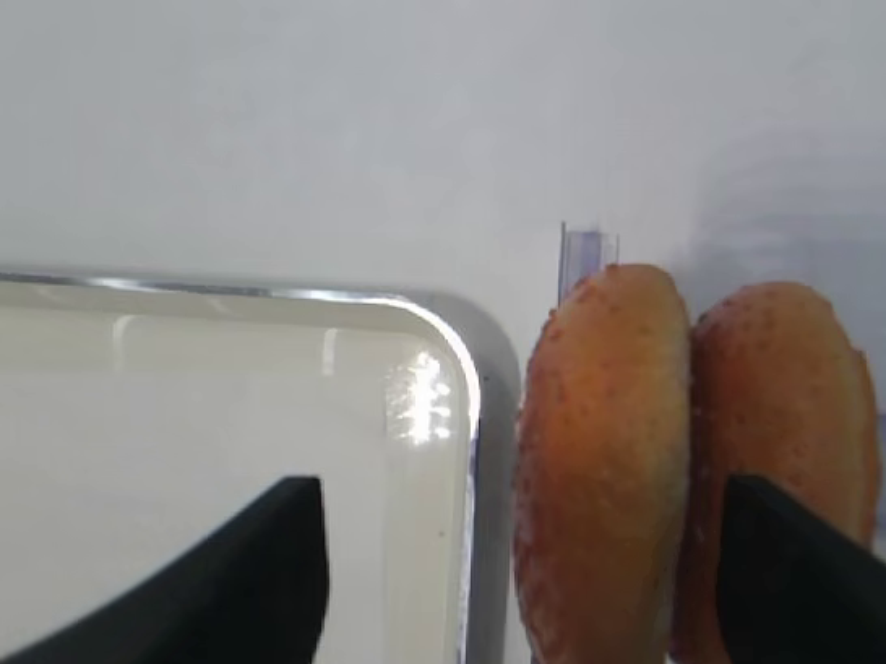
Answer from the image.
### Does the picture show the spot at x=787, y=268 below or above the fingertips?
Above.

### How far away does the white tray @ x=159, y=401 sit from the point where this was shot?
25.3cm.

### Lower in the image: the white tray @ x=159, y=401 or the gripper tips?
The gripper tips.

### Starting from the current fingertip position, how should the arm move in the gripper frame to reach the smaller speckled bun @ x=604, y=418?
1.3cm right, 1.4cm up, 1.0cm forward.

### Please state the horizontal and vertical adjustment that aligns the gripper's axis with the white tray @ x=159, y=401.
11.4cm left, 3.6cm down.

